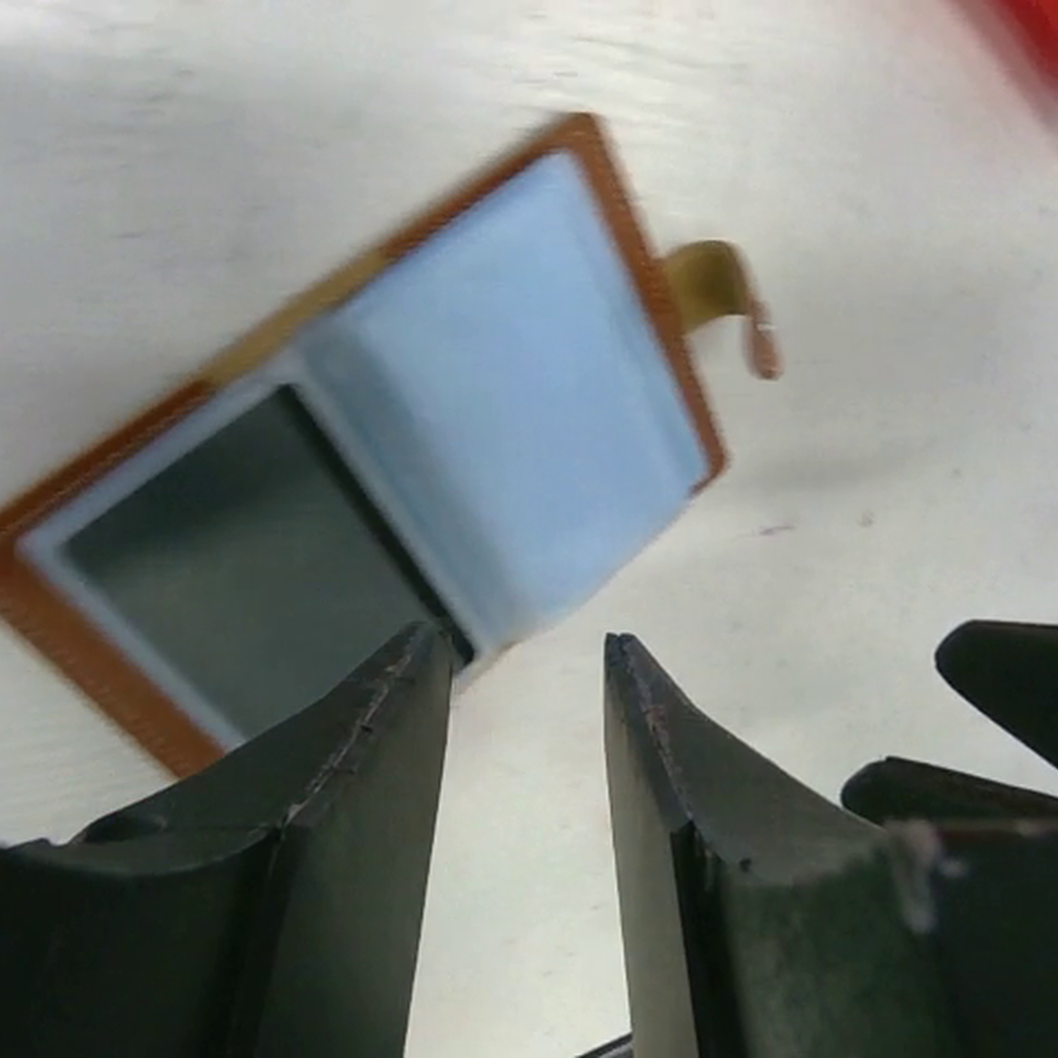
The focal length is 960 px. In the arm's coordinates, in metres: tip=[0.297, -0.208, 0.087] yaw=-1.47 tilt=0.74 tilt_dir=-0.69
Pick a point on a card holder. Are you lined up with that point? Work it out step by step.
Card holder: pixel (419, 461)
Where the gripper would land, going straight down: (354, 511)
Offset right in the picture ≈ 0.015 m
Offset up in the picture ≈ 0.010 m
Picture right, in the arm's axes = (cos(yaw), sin(yaw)) = (cos(-1.47), sin(-1.47)) = (0.101, -0.995)
Picture up, in the arm's axes = (-sin(yaw), cos(yaw)) = (0.995, 0.101)
Move = offset right · picture right + offset up · picture up = 0.015 · (0.101, -0.995) + 0.010 · (0.995, 0.101) = (0.011, -0.014) m
New position = tip + move = (0.297, -0.208) + (0.011, -0.014) = (0.308, -0.222) m
Distance to move = √(0.011² + (-0.014)²) = 0.018 m
Lined up (within 0.02 m)? 0.018 < 0.02, so yes
